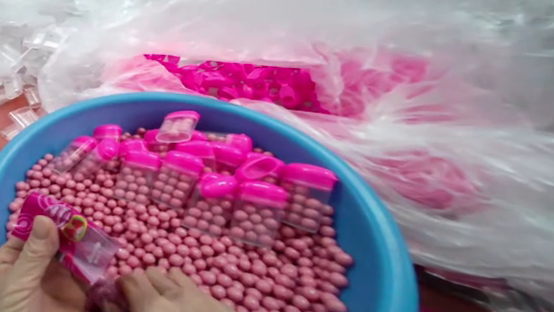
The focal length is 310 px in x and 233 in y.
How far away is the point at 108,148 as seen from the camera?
293 millimetres

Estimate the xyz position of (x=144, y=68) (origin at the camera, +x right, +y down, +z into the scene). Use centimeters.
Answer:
(-13.7, -14.0, 37.8)

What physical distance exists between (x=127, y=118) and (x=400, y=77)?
28.9 centimetres

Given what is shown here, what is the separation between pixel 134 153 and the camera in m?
0.326

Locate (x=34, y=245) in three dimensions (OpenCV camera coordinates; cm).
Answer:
(-12.5, 7.7, 16.3)

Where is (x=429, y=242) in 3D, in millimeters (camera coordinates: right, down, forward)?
(99, 82, 375)

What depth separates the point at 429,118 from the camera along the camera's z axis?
1.360ft

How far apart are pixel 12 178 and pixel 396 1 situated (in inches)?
16.72

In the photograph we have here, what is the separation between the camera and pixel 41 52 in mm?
415

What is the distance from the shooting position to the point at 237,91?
19.43 inches

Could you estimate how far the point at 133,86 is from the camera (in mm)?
374

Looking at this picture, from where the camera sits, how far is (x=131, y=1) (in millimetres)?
420

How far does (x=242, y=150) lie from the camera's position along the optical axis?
37.0 centimetres

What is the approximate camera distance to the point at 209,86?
0.461 meters

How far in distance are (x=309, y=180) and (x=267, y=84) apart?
0.229m

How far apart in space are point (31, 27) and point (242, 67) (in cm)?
37.9
